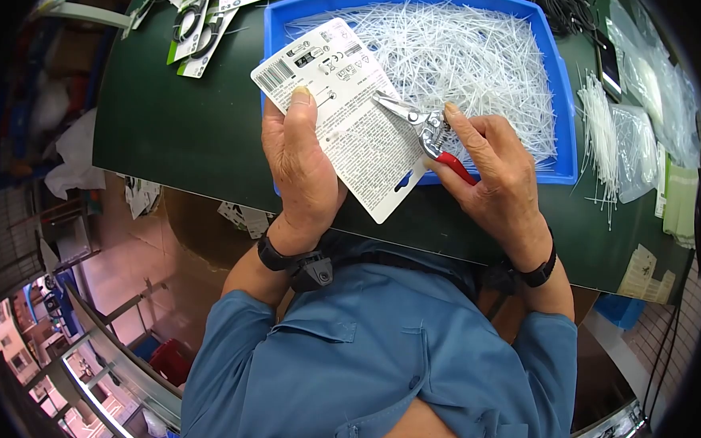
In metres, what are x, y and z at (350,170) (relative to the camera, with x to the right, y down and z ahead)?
(0.000, -0.042, 0.207)

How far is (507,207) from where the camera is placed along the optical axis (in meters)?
0.186

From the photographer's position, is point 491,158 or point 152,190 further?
point 152,190

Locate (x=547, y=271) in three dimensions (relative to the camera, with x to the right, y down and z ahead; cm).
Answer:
(23.9, 6.1, 22.0)

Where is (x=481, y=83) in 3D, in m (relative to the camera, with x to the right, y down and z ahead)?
(0.164, -0.168, 0.238)

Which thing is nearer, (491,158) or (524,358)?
(491,158)

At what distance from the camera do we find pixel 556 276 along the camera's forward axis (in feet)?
0.732

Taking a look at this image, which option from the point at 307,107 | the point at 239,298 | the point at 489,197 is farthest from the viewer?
the point at 239,298

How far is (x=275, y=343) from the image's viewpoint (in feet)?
0.674

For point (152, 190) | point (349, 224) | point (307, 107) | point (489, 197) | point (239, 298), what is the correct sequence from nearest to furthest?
point (307, 107)
point (489, 197)
point (239, 298)
point (349, 224)
point (152, 190)

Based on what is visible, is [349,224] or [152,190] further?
[152,190]

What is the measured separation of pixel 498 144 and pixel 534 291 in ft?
0.684

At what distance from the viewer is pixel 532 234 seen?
203mm

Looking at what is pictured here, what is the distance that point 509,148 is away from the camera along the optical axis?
0.576ft

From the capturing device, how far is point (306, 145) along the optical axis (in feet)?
0.554

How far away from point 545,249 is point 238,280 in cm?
38.8

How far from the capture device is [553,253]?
0.223 metres

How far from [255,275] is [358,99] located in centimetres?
23.4

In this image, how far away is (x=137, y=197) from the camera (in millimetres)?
836

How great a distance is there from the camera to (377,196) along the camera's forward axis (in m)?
0.227

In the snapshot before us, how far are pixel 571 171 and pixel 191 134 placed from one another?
1.959 ft

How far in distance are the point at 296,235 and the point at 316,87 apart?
0.131 metres

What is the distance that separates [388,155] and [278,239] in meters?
0.134
